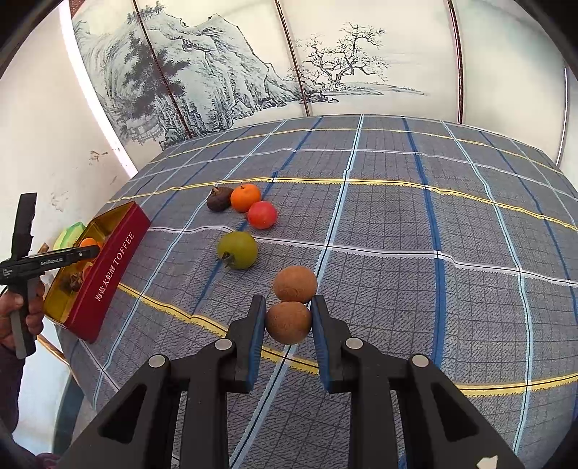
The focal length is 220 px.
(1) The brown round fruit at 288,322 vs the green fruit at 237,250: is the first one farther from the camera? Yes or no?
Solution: No
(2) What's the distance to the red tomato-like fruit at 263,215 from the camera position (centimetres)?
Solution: Approx. 23.1 centimetres
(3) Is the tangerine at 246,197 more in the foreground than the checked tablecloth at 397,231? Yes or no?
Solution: No
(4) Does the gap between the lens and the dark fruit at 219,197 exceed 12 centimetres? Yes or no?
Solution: Yes
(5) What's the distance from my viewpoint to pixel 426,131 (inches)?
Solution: Approx. 13.8 inches
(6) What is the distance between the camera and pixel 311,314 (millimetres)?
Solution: Approx. 113 millimetres
